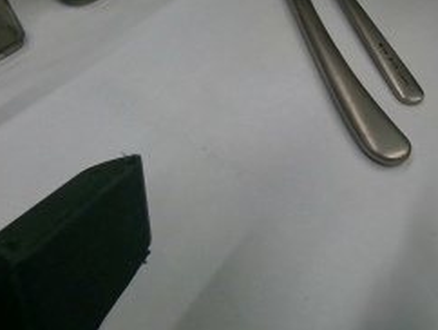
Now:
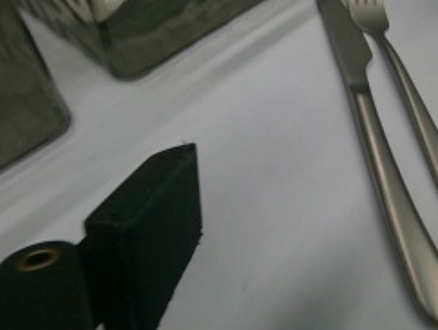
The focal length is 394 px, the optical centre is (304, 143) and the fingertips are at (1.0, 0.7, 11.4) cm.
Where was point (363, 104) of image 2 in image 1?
[302, 6]
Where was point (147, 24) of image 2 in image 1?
out of view
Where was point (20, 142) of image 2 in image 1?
out of view
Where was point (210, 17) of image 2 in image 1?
out of view
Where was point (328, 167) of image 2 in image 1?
[276, 57]
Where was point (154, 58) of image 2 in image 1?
out of view
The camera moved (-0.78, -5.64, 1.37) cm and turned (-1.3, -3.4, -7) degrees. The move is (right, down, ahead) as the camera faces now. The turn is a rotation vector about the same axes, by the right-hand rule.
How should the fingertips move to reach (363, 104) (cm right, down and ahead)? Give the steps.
Same point in image 1: (302, 6)
Lens distortion: small
Corrected for the turn = (302, 6) rotated by (1.3, 3.4, 7) degrees = (343, -2)
Disparity in y = -2 − 104 = -106 px
Pixels from centre = -2 − 143 = -145 px
Depth = (focal length × move down − pixels from centre × move ahead) ÷ disparity = (394 × (-5.64) − (-145) × 1.37) ÷ (-106) = (-2222.16 − (-198.65)) ÷ (-106) = -2023.51 ÷ (-106) = 19.1 cm
Right of the camera = (x − centre x) × depth ÷ focal length = (363 − 304) × 19.1 ÷ 394 = 2.9 cm
Down from the camera = (y − centre y) × depth ÷ focal length = (104 − 143) × 19.1 ÷ 394 = -1.9 cm
From the fingertips = (right, down, depth) − fingertips = (2.9, -1.9, 19.1) − (1.0, 0.7, 11.4) = (1.9, -2.6, 7.7) cm
Between the fingers? no
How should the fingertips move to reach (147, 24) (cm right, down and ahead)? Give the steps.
Same point in image 1: out of view, so can't triangulate
Depth ≈ 17.3 cm
Right of the camera = (x − centre x) × depth ÷ focal length = (147 − 304) × 17.3 ÷ 394 = -6.9 cm
Down from the camera = (y − centre y) × depth ÷ focal length = (24 − 143) × 17.3 ÷ 394 = -5.2 cm
From the fingertips = (right, down, depth) − fingertips = (-6.9, -5.2, 17.3) − (1.0, 0.7, 11.4) = (-7.9, -5.9, 5.9) cm
Between the fingers? no
